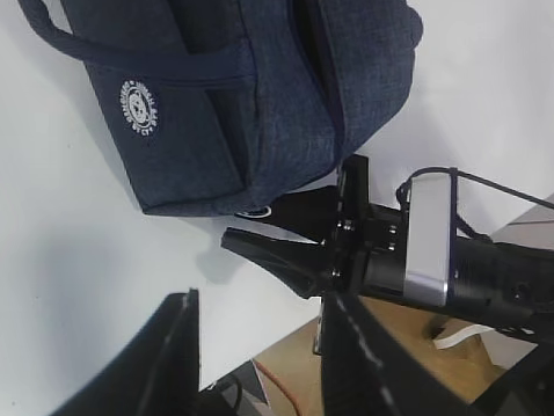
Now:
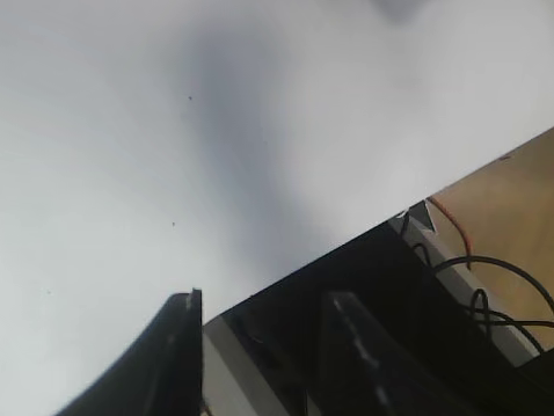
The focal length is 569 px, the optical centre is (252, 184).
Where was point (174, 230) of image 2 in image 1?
[13, 409]
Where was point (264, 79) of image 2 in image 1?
[103, 276]
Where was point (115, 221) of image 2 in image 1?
out of view
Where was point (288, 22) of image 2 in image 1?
[124, 232]
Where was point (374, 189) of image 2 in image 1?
hidden
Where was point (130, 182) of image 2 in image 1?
out of view
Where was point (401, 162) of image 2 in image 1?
[213, 341]
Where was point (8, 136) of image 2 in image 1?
out of view
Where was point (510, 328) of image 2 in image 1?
out of view
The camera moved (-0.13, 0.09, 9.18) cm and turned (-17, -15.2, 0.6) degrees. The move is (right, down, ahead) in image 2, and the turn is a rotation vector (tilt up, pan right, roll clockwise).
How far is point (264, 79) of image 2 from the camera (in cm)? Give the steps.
Match in image 1: (103, 276)
Lens distortion: small
Corrected for the turn = (103, 276) rotated by (17, 15.2, -0.6) degrees = (259, 105)
Parallax in y = 105 - 79 = 26 px
Pixels from centre = 105 - 184 = -79 px
Depth = (focal length × move down - pixels from centre × move ahead) / parallax = (569 × 0.09 - (-79) × 9.18) / 26 = (51.21 - (-725.22)) / 26 = 776.43 / 26 = 29.9 cm
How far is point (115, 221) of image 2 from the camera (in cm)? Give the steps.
Match in image 1: out of view, so can't triangulate
Estimated depth ≈ 29.4 cm
